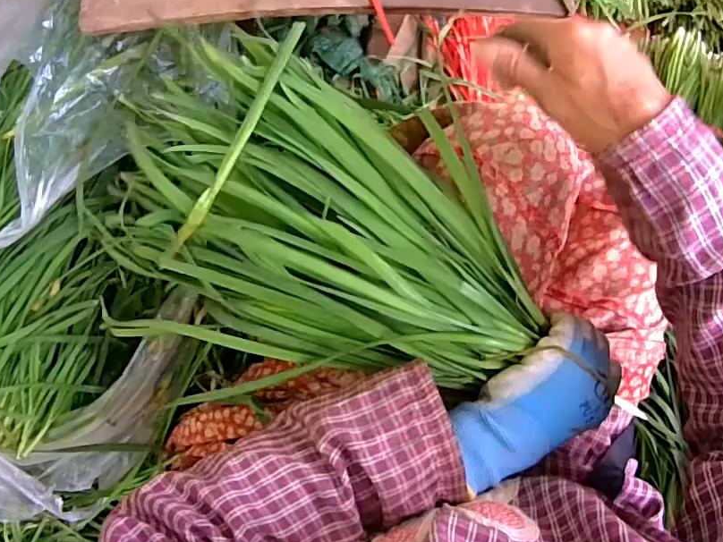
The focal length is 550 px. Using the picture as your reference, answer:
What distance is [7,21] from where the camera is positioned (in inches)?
14.84

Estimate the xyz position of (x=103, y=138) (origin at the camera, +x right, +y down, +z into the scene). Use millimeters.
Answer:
(-247, -122, 470)

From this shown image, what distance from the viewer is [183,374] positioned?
562mm

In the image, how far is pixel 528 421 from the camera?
12.90 inches

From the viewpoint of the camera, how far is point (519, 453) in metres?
0.33

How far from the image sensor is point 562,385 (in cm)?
32.6

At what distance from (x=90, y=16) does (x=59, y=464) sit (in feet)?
1.53

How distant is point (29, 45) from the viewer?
1.263 feet

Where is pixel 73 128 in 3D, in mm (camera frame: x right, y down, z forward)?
(-280, -133, 466)

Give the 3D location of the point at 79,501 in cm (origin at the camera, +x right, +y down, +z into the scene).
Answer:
(-35.3, 29.2, 58.0)

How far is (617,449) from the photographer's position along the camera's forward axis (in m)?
0.43

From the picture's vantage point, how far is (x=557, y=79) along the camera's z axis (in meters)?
0.27

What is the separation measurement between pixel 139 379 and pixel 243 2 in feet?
1.22

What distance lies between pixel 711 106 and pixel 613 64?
1.868 ft

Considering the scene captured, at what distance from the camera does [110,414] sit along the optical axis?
1.685 feet
